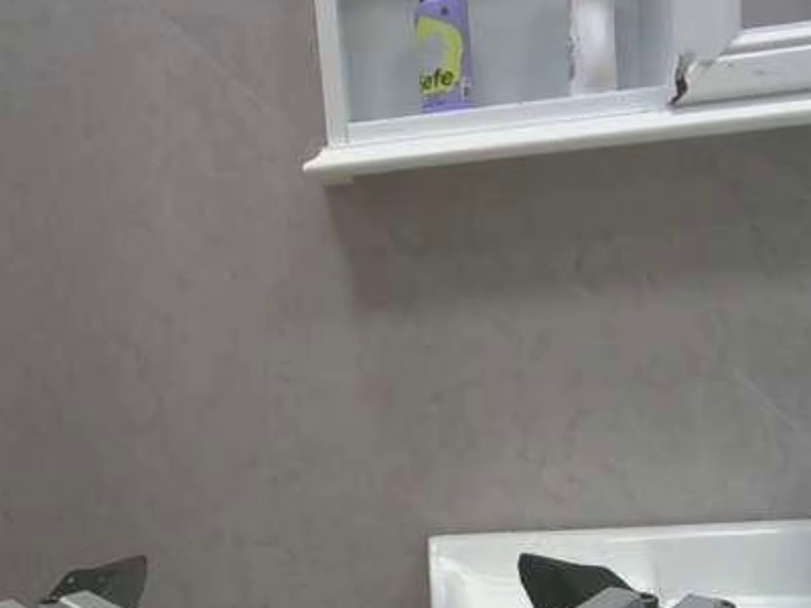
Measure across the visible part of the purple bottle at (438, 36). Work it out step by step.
Actual span ≈ 4.1 cm
Opposite edges: (419, 38), (469, 35)
Span in the image = √((469 − 419)² + (38 − 35)²) = 50 px
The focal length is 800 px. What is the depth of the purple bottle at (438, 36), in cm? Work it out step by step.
Depth = focal length × actual span / span in the image = 800 × 4.1 / 50 = 65.6 cm
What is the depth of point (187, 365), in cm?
84.0
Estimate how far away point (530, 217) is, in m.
0.76
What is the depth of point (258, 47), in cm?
76.9
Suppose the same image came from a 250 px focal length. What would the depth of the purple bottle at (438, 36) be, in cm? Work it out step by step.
Depth = focal length × actual span / span in the image = 250 × 4.1 / 50 = 20.5 cm
